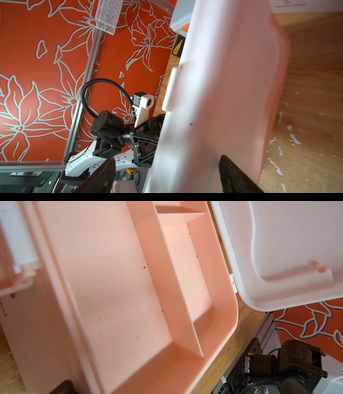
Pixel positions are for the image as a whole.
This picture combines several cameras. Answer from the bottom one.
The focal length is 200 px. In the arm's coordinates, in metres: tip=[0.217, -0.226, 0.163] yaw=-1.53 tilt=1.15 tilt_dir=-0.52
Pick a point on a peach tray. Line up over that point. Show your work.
Peach tray: pixel (92, 242)
Where the gripper would land: (55, 381)
Gap right in the picture ≈ -0.036 m, after correcting for the viewing angle (in raw pixels, the point is right of the landing spot)
Gap up in the picture ≈ 0.077 m
Picture right, in the arm's axes = (cos(yaw), sin(yaw)) = (cos(-1.53), sin(-1.53)) = (0.041, -0.999)
Picture up, in the arm's axes = (-sin(yaw), cos(yaw)) = (0.999, 0.041)
Move = gap right · picture right + gap up · picture up = -0.036 · (0.041, -0.999) + 0.077 · (0.999, 0.041) = (0.075, 0.039) m
Target = tip + move = (0.217, -0.226) + (0.075, 0.039) = (0.292, -0.187) m
Distance to move = √(0.075² + 0.039²) = 0.085 m
Lined up already (within 0.02 m)? 0.085 ≥ 0.02, so no
